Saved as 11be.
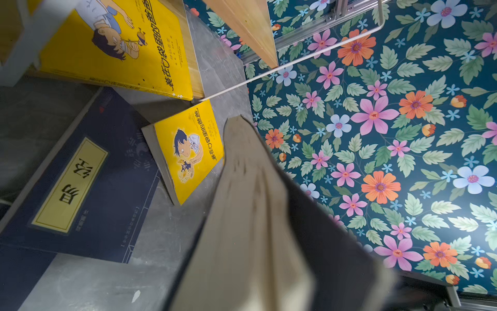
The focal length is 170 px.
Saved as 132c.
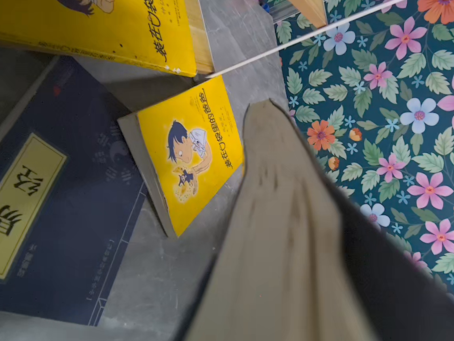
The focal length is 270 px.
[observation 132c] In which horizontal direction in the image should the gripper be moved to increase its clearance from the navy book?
right
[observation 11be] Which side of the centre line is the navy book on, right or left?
left
